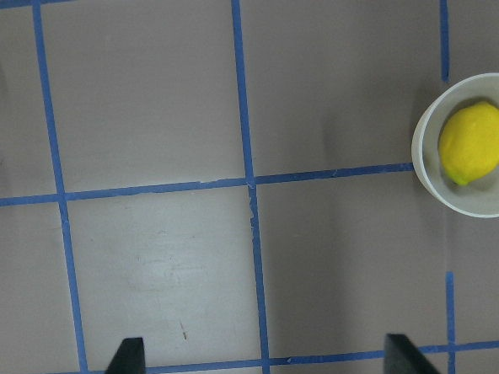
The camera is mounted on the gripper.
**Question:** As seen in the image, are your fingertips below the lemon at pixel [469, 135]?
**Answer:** yes

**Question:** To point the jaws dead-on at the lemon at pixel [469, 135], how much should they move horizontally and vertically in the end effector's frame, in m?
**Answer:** 0.243 m to the right, then 0.101 m up

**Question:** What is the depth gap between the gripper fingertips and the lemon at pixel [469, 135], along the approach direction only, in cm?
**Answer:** 27.6 cm

